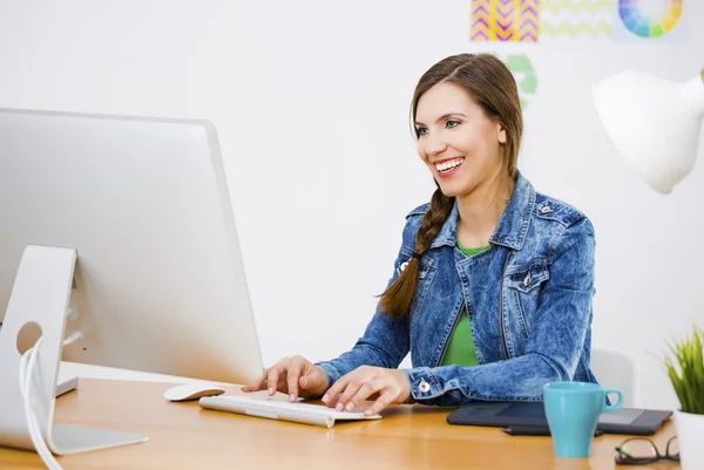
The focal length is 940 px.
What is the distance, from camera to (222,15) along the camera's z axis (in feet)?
11.1

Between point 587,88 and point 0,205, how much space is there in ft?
7.88

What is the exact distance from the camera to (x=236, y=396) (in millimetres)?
1566

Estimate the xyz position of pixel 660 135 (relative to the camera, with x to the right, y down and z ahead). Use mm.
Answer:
(290, -94, 887)

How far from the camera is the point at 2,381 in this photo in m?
1.20

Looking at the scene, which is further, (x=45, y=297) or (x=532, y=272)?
(x=532, y=272)

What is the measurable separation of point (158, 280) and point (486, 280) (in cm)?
79

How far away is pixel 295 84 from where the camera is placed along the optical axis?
3.37 meters

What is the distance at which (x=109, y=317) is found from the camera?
1265mm

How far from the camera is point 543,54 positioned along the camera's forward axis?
3244 mm

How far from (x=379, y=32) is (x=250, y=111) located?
1.77ft

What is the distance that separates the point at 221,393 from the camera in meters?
1.65

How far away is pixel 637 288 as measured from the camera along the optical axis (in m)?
3.22

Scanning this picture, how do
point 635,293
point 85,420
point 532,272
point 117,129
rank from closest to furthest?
point 117,129 < point 85,420 < point 532,272 < point 635,293

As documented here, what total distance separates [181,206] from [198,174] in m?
0.05

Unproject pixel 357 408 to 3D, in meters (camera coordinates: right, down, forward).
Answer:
(0.01, 0.28, 1.53)

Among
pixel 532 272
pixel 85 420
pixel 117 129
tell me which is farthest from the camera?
pixel 532 272

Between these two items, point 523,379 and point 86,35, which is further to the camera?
point 86,35

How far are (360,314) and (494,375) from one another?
179 centimetres

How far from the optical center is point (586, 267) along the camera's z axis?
68.1 inches

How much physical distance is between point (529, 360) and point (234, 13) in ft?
7.10

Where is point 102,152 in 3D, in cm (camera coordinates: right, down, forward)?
(-31, -10, 117)

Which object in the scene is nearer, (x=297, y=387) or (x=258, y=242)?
(x=297, y=387)
